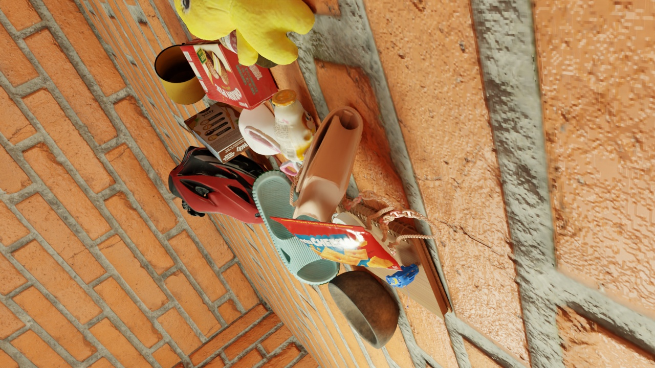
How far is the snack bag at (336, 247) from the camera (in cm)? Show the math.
Edges: (271, 217), (401, 269)
True size ~ 18.1 cm
Size in the image = sqrt((401 - 271)**2 + (269 - 217)**2) = 140 px
Focal length ~ 470 px
Depth = focal length * true size / size in the image = 470 * 18.1 / 140 = 60.8 cm
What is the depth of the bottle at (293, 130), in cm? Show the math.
Edges: (276, 93), (303, 160)
True size ~ 10.7 cm
Size in the image = sqrt((303 - 276)**2 + (160 - 93)**2) = 72 px
Depth = focal length * true size / size in the image = 470 * 10.7 / 72 = 69.8 cm
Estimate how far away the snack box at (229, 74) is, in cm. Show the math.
Edges: (180, 46), (271, 97)
True size ~ 18.1 cm
Size in the image = sqrt((271 - 180)**2 + (97 - 46)**2) = 104 px
Depth = focal length * true size / size in the image = 470 * 18.1 / 104 = 81.8 cm
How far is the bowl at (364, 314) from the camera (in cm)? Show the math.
Edges: (334, 277), (392, 335)
True size ~ 16.4 cm
Size in the image = sqrt((392 - 334)**2 + (335 - 277)**2) = 82 px
Depth = focal length * true size / size in the image = 470 * 16.4 / 82 = 94.0 cm
